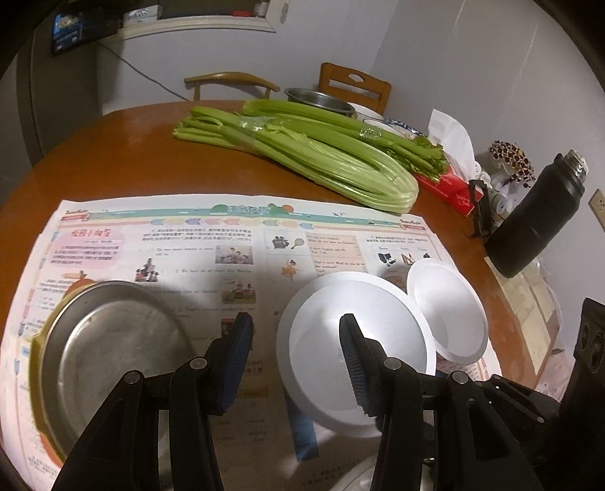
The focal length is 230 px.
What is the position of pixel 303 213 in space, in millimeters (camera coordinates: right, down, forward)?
(5, -52, 267)

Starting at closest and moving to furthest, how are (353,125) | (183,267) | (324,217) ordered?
(183,267) < (324,217) < (353,125)

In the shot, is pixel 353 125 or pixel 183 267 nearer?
pixel 183 267

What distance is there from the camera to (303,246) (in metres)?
0.236

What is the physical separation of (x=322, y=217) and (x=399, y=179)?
12.2 cm

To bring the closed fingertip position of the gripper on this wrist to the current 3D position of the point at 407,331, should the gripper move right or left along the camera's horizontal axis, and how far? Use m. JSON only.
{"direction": "right", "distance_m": 0.078}

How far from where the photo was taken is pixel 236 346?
91mm

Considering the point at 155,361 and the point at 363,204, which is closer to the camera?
the point at 155,361

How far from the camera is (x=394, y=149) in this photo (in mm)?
327

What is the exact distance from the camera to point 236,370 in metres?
0.086

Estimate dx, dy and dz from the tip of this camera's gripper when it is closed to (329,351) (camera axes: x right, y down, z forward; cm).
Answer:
(2.1, 2.9, 1.9)

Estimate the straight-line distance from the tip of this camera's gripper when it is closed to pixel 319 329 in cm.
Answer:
3.0

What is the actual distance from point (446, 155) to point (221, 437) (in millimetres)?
538

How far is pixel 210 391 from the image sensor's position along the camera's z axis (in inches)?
2.69

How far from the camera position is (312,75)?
1012 millimetres

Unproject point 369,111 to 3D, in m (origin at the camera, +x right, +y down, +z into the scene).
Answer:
(0.193, -0.397, 0.520)

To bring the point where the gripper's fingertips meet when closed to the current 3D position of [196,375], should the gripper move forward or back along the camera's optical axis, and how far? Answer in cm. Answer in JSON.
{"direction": "back", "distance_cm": 6.1}

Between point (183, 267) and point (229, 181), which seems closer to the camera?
point (183, 267)

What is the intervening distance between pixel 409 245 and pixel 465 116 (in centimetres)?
84.8

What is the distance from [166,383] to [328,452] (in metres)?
0.130

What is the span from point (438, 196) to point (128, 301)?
1.708 feet

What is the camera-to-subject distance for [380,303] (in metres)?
0.157

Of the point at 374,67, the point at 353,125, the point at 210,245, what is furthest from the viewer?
the point at 374,67

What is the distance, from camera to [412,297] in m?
0.166

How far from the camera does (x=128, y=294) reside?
123 millimetres

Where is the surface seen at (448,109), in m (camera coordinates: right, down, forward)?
(0.646, -0.644, 0.697)

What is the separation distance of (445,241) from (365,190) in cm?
16.4
